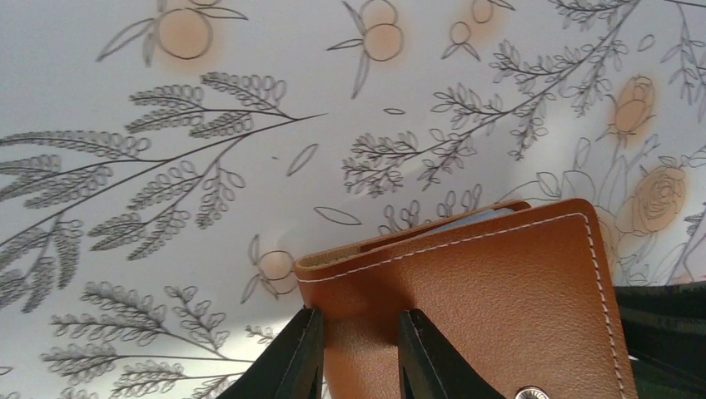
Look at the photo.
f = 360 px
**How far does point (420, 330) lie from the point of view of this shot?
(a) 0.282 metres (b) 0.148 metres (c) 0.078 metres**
c

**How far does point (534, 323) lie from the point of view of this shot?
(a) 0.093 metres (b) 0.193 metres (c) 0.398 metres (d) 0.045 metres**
a

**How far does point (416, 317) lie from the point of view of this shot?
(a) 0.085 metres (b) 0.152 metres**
a

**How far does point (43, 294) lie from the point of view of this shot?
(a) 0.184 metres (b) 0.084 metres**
b

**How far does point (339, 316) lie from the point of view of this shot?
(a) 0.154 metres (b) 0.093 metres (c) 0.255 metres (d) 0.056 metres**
b

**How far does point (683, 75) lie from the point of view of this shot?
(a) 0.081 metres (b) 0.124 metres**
b

